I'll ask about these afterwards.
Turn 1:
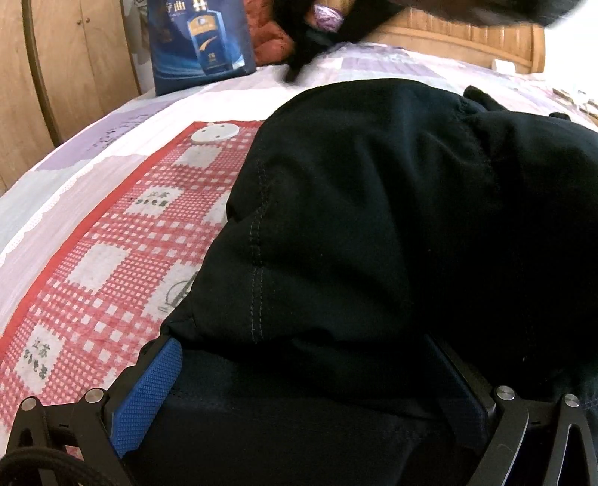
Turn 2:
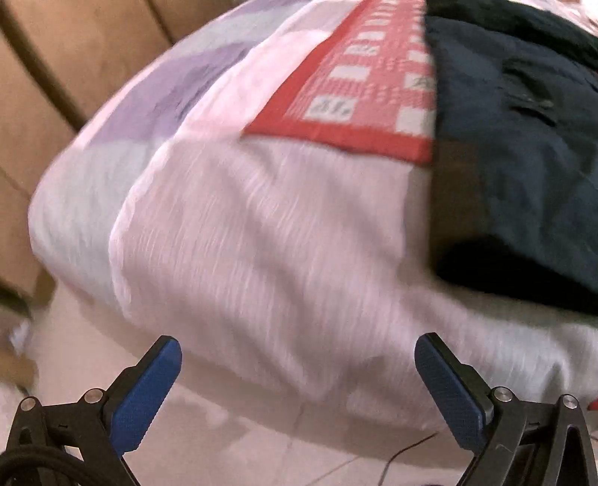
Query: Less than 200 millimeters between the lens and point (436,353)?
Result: Yes.
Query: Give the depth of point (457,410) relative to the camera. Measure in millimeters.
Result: 51 millimeters.
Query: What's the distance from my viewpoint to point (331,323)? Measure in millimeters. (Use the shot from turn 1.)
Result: 79 millimeters.
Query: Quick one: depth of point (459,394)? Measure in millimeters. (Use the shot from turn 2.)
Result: 53 millimeters.
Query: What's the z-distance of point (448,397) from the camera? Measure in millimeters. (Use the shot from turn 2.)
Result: 58 millimeters.
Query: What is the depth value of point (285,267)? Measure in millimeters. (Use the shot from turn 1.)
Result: 82 millimeters.
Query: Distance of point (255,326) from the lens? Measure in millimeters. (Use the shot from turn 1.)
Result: 79 millimeters.
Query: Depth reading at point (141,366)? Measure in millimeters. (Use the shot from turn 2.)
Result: 67 millimeters.
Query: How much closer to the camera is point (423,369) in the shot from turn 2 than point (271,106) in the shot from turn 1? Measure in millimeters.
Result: 184 millimeters.
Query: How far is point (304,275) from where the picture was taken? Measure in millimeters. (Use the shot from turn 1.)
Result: 82 millimeters.
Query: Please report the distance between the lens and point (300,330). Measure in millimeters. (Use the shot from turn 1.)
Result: 78 millimeters.
